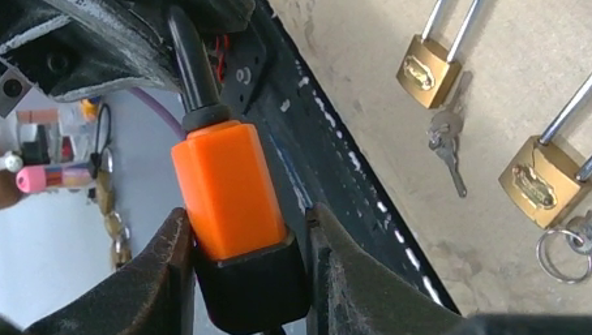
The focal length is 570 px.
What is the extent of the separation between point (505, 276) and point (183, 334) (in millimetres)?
211

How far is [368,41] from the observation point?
0.336 meters

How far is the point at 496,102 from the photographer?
264 millimetres

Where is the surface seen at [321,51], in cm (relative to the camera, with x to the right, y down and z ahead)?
(1.6, -7.8, 38.0)

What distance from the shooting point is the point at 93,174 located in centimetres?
92.1

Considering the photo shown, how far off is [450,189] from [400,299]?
21.7cm

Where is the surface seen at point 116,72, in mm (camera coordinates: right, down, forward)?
(-49, -26, 151)

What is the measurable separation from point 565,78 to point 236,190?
0.575ft

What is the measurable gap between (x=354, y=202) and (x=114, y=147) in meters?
0.583

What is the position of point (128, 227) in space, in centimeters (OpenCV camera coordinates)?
(-24.7, 8.8, 82.0)

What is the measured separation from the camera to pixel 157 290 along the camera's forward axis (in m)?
0.087

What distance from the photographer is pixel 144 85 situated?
0.461 ft

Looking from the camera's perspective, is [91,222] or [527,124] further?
[91,222]

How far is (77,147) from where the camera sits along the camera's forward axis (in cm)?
100.9

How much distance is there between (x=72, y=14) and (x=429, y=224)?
9.11 inches

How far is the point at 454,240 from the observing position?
0.295 m

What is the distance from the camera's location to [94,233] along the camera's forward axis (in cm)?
295.9

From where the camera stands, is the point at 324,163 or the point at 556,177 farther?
the point at 324,163

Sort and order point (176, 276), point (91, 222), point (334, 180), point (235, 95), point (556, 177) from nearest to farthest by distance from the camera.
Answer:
point (176, 276) < point (556, 177) < point (334, 180) < point (235, 95) < point (91, 222)

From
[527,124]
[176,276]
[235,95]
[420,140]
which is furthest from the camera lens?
[235,95]

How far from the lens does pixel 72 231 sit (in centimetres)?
292.1

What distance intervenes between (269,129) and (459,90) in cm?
18.8

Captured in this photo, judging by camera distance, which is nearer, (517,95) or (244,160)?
(244,160)
